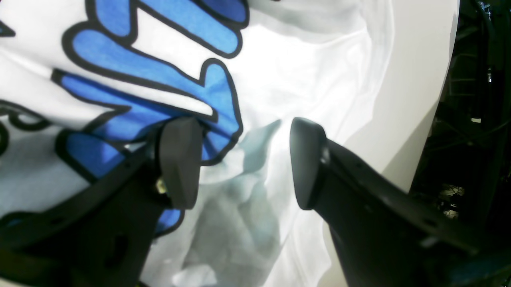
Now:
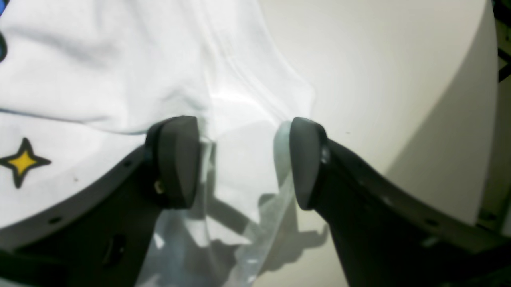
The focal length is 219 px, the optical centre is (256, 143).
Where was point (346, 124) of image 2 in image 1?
[380, 166]
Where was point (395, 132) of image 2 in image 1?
[396, 178]
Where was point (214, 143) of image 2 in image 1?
hidden
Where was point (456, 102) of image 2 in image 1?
[423, 167]
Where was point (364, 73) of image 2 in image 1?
[399, 135]
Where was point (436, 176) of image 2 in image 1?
hidden
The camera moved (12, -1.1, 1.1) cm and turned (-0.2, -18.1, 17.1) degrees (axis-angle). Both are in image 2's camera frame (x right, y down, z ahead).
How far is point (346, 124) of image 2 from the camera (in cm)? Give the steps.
Same point in image 1: (380, 166)
Lens distortion: small
With the camera's turn undone = (380, 166) rotated by (0.2, 18.1, -17.1) degrees = (497, 111)
Disparity in x = 497 − 346 = 151 px
Pixels from centre = 497 − 256 = 241 px
Depth = (focal length × move right − pixels from centre × move ahead) ÷ disparity = (219 × 12 − 241 × 1.1) ÷ 151 = (2628 − 265.1) ÷ 151 = 2362.9 ÷ 151 = 15.6 cm
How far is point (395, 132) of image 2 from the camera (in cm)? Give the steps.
Same point in image 1: (396, 178)
Lens distortion: small
With the camera's turn undone = (396, 178) rotated by (0.2, 18.1, -17.1) degrees = (529, 119)
Disparity in x = 529 − 395 = 134 px
Pixels from centre = 529 − 256 = 273 px
Depth = (focal length × move right − pixels from centre × move ahead) ÷ disparity = (219 × 12 − 273 × 1.1) ÷ 134 = (2628 − 300.3) ÷ 134 = 2327.7 ÷ 134 = 17.4 cm
